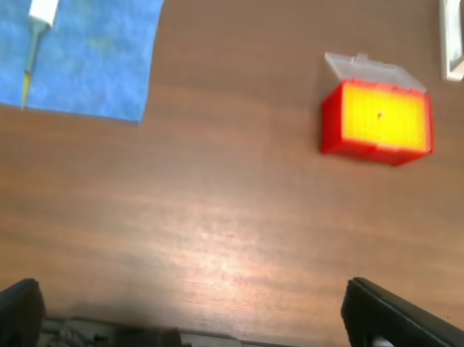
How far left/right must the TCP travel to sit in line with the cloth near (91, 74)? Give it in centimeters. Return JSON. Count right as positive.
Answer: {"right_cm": -15.4}
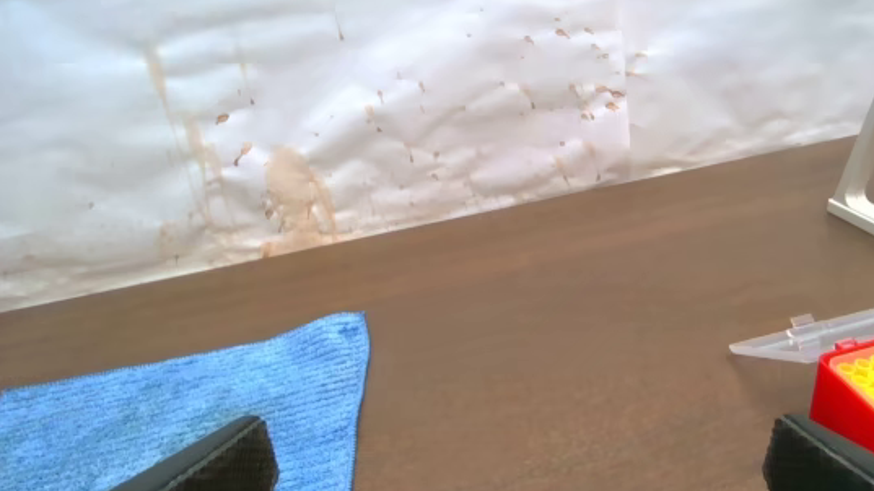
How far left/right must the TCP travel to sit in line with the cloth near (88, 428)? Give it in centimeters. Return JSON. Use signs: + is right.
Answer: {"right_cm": -31.2}
